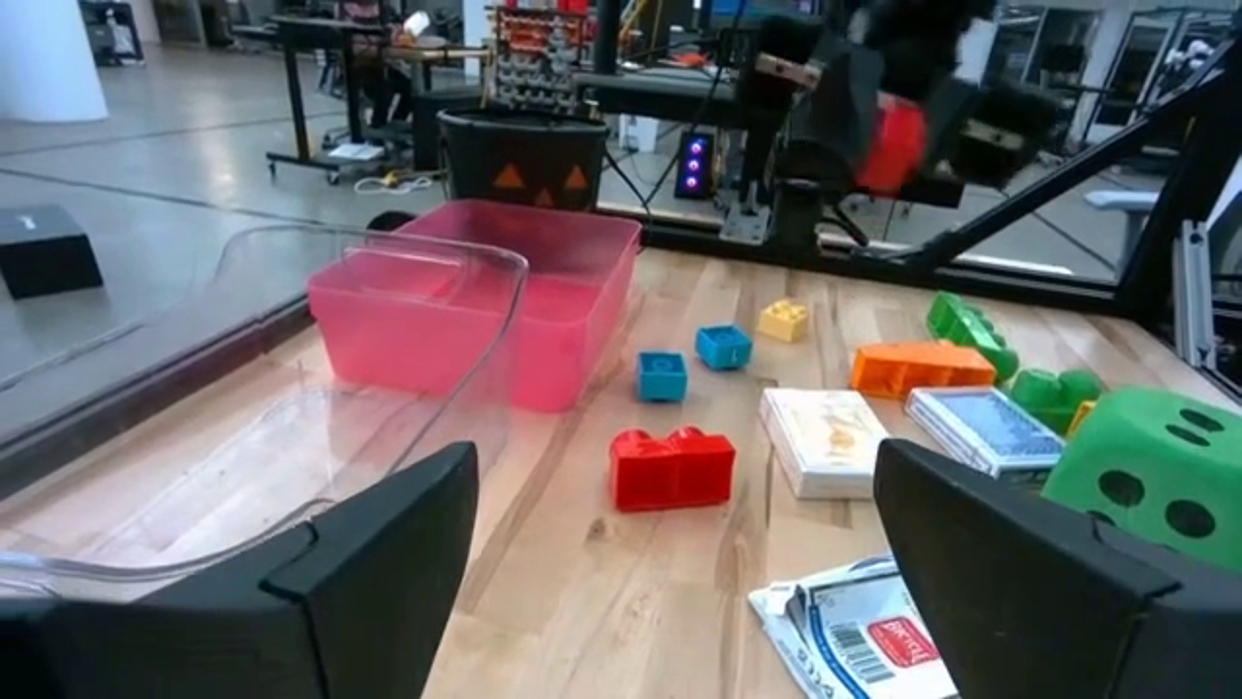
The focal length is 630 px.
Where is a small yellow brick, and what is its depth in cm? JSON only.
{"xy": [781, 321], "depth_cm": 53.9}
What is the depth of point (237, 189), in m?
3.383
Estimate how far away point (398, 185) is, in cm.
362.9
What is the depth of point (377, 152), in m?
3.600
